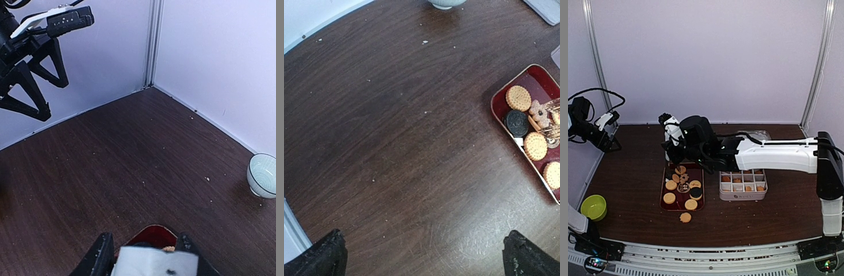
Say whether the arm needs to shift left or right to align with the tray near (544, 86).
right
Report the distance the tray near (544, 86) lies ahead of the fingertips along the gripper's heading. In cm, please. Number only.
27.6
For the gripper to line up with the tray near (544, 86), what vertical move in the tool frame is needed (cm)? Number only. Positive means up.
5.8
